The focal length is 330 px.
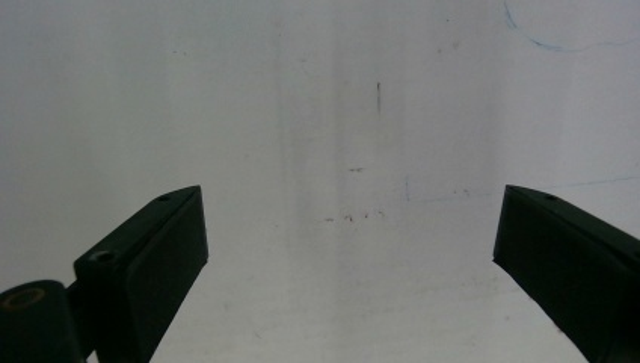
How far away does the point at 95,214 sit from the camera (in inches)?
7.10

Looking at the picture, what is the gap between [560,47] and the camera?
165 mm

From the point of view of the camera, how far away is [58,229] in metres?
0.182

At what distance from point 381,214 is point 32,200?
191 millimetres

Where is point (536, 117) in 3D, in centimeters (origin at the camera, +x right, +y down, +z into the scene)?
(11.5, -3.4, 17.3)

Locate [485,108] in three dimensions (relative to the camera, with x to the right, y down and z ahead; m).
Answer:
(0.087, -0.038, 0.171)

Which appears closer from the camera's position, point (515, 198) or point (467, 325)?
point (515, 198)

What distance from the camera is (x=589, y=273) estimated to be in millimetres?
68

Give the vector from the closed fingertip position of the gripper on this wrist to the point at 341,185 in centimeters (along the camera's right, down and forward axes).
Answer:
(0.3, -0.4, 6.6)

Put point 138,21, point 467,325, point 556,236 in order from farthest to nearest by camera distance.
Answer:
point 467,325 > point 138,21 > point 556,236

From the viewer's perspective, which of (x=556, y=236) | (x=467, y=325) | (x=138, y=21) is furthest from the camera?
(x=467, y=325)

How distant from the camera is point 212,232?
0.603 ft

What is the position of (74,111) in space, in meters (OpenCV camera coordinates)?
(-0.126, -0.036, 0.167)

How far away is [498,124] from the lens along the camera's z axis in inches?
6.82

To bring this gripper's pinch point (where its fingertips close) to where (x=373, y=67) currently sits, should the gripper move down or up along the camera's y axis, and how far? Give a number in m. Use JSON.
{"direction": "up", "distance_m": 0.064}

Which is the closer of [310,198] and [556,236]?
[556,236]

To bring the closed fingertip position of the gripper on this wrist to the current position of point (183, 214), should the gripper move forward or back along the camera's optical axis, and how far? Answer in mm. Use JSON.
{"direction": "back", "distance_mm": 31}

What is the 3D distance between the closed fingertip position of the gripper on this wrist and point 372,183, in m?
0.070

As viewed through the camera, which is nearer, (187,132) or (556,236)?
(556,236)

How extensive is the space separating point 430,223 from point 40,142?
0.214 m

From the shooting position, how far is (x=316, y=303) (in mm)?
196

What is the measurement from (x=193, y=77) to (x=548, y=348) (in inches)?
10.45

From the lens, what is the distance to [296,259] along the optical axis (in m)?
0.189

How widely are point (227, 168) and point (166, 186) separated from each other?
3.5 centimetres

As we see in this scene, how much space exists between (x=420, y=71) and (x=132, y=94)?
0.147m

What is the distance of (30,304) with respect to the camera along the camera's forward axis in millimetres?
55

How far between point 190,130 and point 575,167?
0.687 feet
